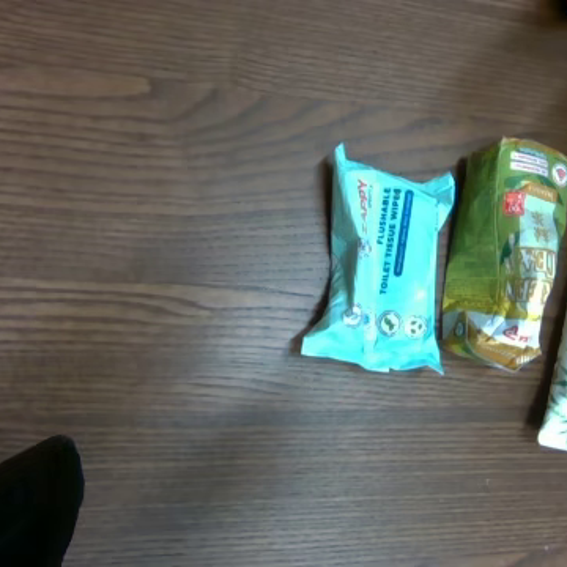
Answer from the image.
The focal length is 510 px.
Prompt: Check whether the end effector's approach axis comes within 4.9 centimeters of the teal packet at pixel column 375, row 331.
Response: no

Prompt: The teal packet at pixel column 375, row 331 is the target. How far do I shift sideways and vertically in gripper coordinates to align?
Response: 2.0 centimeters to the right / 7.5 centimeters down

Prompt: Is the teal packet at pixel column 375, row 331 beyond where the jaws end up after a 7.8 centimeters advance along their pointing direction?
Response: yes

